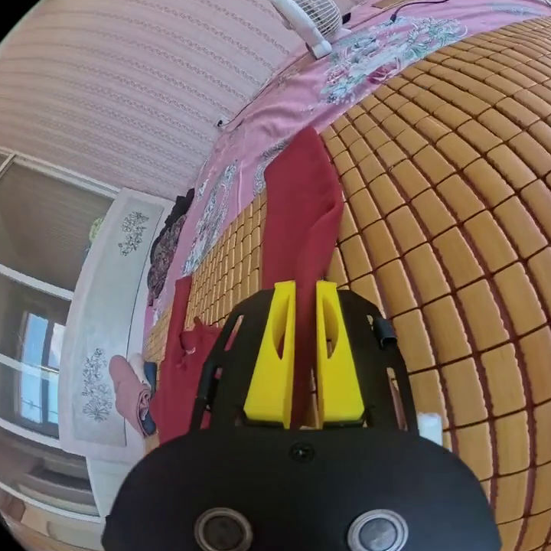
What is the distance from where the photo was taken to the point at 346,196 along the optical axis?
192mm

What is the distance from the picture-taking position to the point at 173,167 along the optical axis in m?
1.359

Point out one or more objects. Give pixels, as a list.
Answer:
- sleeve (298, 215)

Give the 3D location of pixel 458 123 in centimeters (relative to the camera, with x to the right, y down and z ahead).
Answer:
(14.5, -12.9, 10.9)

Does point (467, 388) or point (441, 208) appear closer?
point (467, 388)

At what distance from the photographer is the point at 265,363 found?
73 mm

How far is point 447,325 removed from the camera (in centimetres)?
9.6

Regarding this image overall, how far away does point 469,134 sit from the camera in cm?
10.1

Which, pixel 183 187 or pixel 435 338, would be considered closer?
pixel 435 338

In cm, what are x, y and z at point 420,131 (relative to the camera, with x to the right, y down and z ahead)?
(12.4, -13.1, 13.9)

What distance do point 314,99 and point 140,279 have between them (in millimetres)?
1381

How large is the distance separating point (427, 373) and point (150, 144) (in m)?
1.714

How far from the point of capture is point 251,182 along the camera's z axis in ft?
1.369

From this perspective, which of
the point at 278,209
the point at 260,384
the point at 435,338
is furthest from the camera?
the point at 278,209

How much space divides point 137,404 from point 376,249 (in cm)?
82.0

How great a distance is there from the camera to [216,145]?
1.115 meters

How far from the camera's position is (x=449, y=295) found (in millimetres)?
99

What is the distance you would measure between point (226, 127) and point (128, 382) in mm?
1369
